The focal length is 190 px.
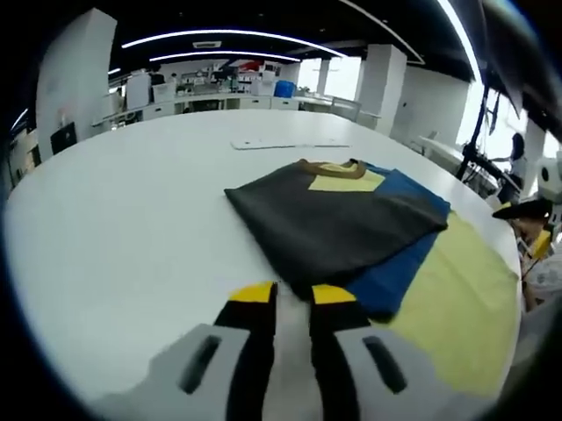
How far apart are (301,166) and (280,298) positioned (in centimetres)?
21.7

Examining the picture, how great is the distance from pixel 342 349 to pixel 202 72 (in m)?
6.67

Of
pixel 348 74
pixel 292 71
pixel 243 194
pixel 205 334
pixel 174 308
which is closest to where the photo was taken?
pixel 205 334

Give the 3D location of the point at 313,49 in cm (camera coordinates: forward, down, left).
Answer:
(450.0, -530.0, -79.2)

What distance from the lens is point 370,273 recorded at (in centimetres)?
14.1

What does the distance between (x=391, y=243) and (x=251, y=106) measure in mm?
2335

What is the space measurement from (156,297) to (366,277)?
16.8 centimetres

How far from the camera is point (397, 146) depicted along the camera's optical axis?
0.65 m

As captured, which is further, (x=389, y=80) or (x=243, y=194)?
(x=389, y=80)

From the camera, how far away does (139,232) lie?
0.14 m

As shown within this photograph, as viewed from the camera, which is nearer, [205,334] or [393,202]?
[205,334]

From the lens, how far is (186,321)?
9.4 centimetres

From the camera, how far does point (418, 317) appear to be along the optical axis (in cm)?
11.0

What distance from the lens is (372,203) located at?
23.2 centimetres

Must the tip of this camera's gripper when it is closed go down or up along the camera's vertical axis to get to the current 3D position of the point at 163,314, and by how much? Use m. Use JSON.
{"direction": "down", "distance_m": 0.025}

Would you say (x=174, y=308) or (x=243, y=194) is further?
(x=243, y=194)

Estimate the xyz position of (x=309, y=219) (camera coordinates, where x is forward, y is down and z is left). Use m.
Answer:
(0.188, 0.012, -0.021)

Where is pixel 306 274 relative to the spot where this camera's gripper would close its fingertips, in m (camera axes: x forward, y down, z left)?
(0.005, -0.002, -0.015)

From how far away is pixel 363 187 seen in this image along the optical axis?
272 millimetres

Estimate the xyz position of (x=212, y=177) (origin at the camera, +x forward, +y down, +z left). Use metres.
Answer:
(0.248, -0.043, 0.111)

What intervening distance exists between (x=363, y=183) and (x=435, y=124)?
4.82m

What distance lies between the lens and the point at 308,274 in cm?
12.9

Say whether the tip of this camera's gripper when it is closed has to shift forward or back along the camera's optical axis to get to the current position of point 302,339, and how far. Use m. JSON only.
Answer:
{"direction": "back", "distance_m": 0.025}

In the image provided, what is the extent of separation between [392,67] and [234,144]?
453.4 cm

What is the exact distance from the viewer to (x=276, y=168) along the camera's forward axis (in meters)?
0.29

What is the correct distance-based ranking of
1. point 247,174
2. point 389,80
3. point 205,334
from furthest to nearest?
point 389,80
point 247,174
point 205,334

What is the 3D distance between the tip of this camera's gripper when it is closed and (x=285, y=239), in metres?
0.04
